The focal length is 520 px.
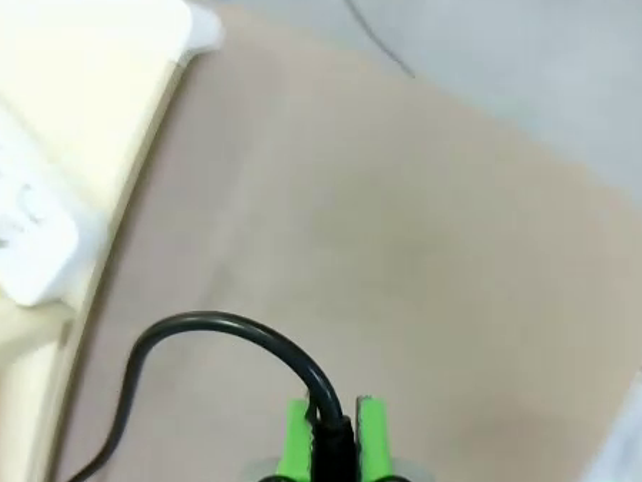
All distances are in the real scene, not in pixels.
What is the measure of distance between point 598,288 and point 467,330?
0.108m

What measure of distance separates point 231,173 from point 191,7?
0.120 metres

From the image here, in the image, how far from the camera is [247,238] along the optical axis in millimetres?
364

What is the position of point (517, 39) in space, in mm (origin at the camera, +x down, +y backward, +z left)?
(-526, -1194, -499)

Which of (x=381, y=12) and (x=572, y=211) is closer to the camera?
(x=572, y=211)

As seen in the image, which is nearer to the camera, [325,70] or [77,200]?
[77,200]

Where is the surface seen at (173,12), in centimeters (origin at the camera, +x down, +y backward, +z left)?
(-14.9, -30.2, 9.3)

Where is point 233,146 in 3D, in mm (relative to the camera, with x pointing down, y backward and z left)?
(-68, -360, 62)

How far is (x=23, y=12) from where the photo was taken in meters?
0.310

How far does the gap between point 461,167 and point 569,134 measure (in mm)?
1030

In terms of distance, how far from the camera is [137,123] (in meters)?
0.310

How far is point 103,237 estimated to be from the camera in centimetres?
31.3

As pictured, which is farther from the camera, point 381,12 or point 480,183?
point 381,12

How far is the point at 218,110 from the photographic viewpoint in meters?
0.359

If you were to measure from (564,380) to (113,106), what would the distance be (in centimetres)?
37.6

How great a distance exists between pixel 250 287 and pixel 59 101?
0.622 feet

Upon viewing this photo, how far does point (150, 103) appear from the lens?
1.014 ft

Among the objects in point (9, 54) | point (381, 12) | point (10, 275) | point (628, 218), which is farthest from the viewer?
point (381, 12)

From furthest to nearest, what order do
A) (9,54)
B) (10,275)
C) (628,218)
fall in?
(628,218) → (9,54) → (10,275)

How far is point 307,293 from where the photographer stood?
0.363 m

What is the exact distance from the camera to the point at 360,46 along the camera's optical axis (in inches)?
48.27

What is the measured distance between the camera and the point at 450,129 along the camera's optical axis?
34.9 centimetres

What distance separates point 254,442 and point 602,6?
54.85 inches
